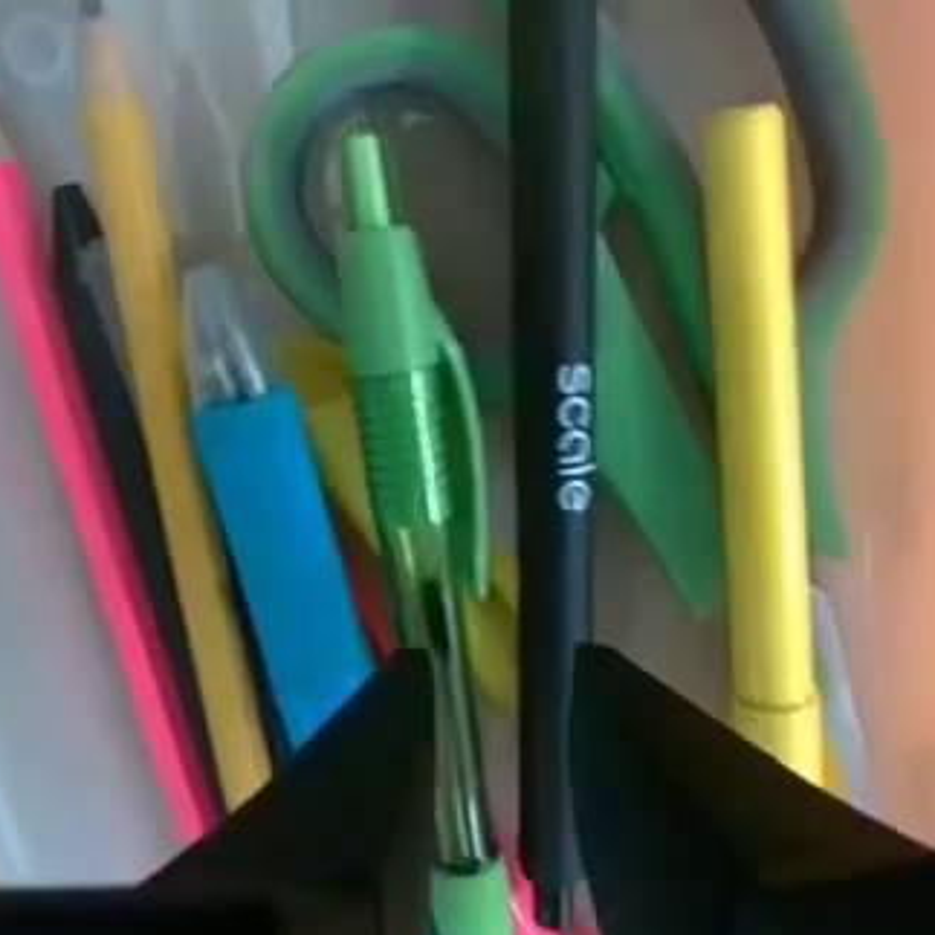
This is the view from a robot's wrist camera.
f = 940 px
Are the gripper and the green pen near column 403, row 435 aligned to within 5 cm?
Yep
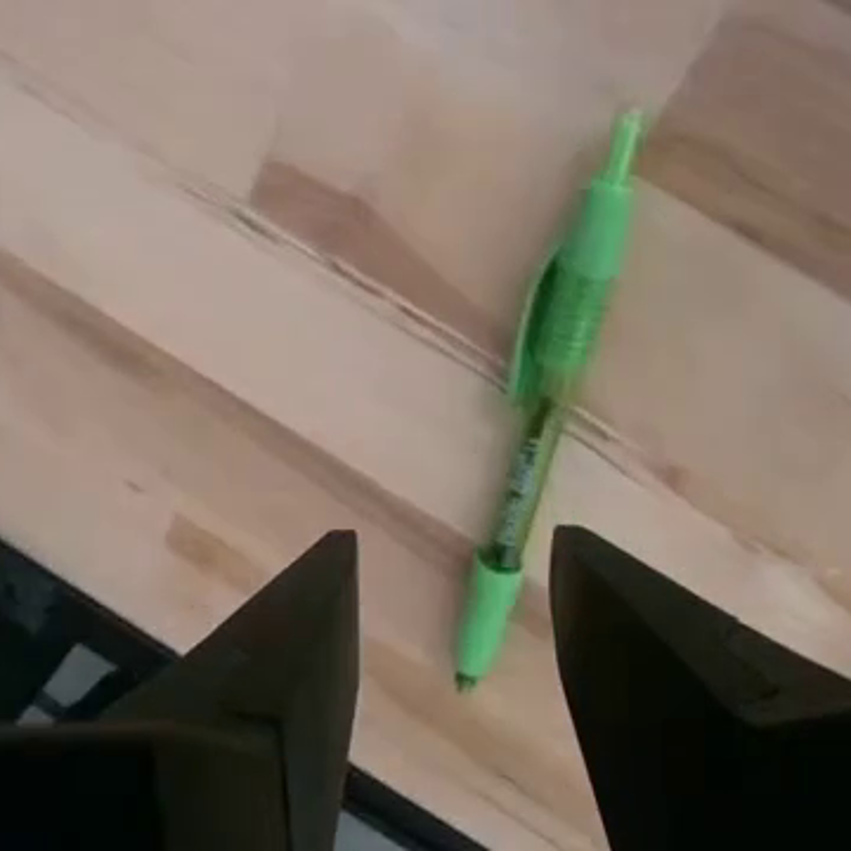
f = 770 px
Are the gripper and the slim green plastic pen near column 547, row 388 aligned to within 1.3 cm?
Nope
